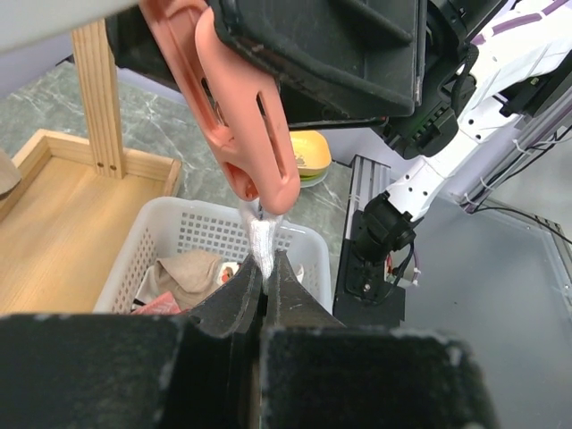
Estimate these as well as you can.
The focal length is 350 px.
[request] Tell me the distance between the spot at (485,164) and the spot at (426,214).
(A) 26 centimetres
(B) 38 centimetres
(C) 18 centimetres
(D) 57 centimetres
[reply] (C)
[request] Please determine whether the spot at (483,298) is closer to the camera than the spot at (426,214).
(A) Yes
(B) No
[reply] (A)
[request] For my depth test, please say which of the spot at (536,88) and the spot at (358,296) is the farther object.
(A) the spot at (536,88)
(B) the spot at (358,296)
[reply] (B)
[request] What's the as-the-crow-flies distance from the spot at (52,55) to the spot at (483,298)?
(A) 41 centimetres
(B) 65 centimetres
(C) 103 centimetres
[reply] (C)
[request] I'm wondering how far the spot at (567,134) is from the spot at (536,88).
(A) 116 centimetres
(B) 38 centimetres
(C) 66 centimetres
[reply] (B)
